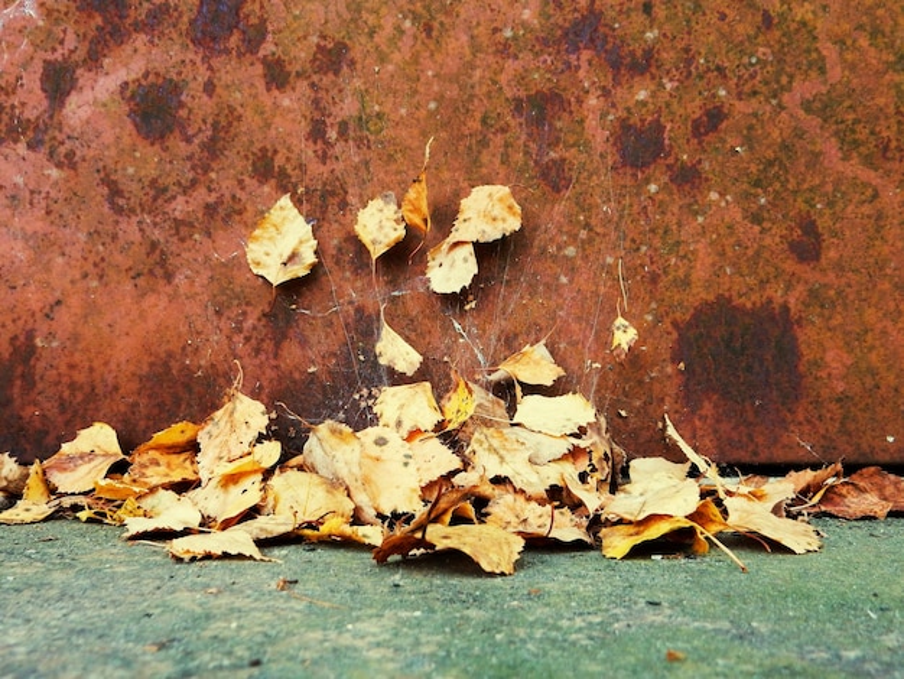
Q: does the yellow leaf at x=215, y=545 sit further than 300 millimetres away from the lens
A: Yes.
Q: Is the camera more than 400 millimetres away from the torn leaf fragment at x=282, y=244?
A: Yes.
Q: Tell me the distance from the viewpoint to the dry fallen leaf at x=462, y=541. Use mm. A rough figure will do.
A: 450
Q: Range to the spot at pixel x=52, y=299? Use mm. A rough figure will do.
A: 588
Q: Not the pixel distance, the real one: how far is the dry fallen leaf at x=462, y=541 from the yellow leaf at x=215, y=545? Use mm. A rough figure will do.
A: 91
